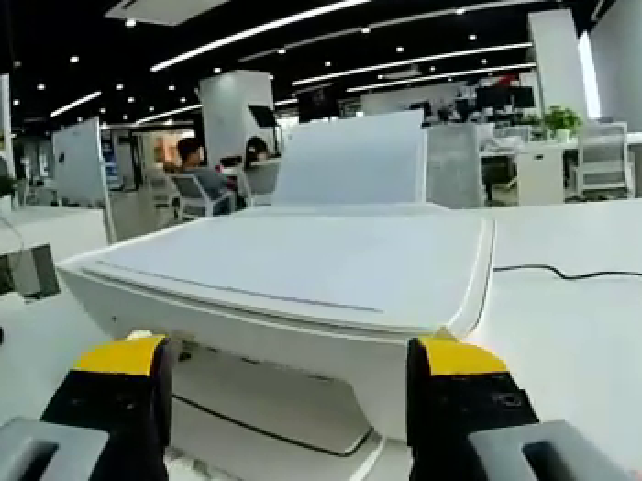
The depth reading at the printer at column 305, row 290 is 0.25 metres.
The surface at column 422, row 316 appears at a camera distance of 0.20 metres.
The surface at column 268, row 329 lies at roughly 0.22 metres from the camera.
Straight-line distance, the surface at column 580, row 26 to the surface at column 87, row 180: 6.87 metres.
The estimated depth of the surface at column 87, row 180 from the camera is 2.52 metres.
